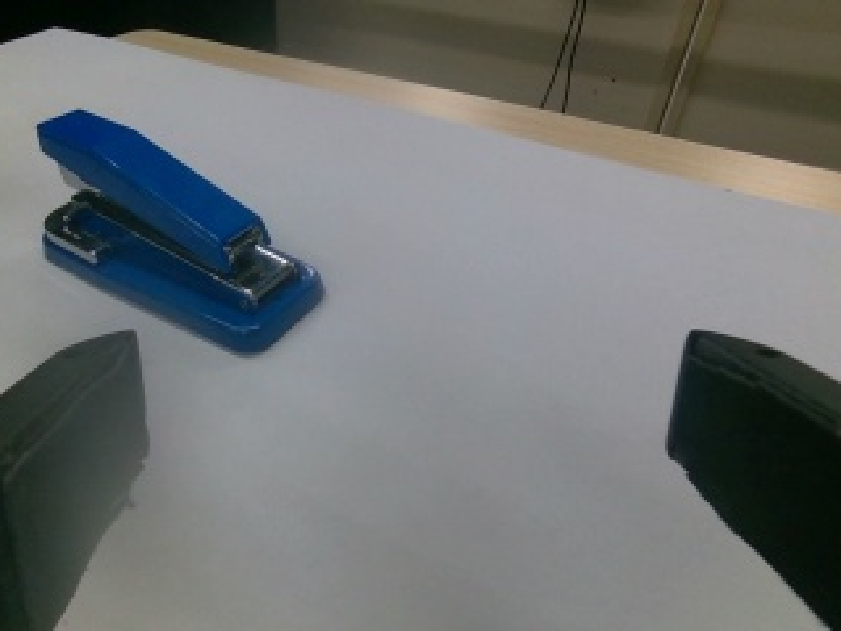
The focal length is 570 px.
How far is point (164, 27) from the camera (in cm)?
102.1
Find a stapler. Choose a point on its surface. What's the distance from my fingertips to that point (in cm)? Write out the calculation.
Where the fingertips would meet: at (399, 348), depth ≈ 11.2 cm
Stapler: at (151, 232), depth ≈ 23.1 cm
Forward = object depth − fingertip depth = 23.1 − 11.2 = 11.9 cm
Right of the fingertips ≈ -9.1 cm
Down from the fingertips ≈ -4.0 cm
Total distance = √(forward² + right² + down²) = √(11.9² + (-9.1)² + (-4.0)²) = 15.5 cm
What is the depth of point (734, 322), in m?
0.218
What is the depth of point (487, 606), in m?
0.143
